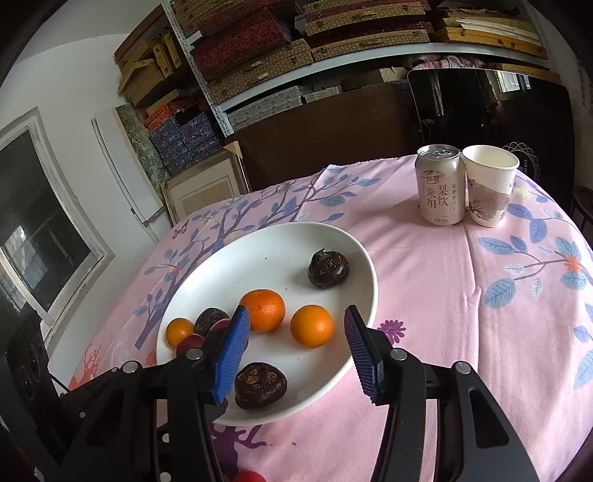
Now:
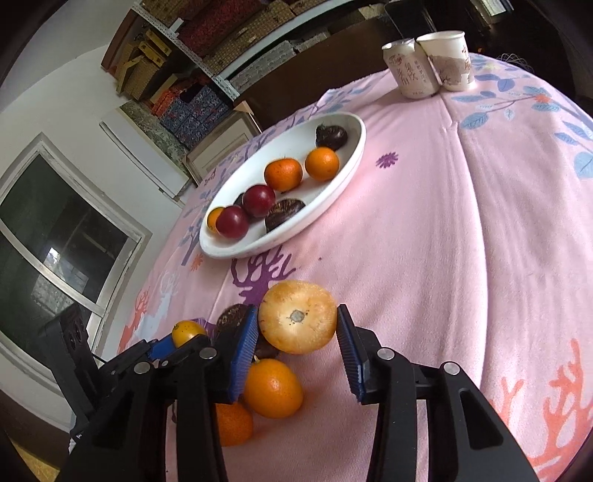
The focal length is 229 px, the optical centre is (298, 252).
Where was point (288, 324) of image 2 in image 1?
out of view
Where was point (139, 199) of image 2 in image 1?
[110, 215]
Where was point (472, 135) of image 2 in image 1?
[493, 319]
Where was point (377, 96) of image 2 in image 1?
[389, 203]
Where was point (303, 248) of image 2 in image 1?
[276, 424]
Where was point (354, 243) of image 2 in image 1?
[334, 440]
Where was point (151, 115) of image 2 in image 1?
[143, 127]
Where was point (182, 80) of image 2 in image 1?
[183, 98]
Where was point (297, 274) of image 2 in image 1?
[267, 450]
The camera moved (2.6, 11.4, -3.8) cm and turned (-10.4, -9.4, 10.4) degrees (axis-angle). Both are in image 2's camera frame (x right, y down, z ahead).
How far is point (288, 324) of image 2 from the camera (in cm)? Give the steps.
Match in image 1: out of view, so can't triangulate
Depth ≈ 10.8 cm
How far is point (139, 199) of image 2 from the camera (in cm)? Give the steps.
Match in image 1: (110, 215)
Lens distortion: too large to triangulate
Depth ≈ 116.7 cm
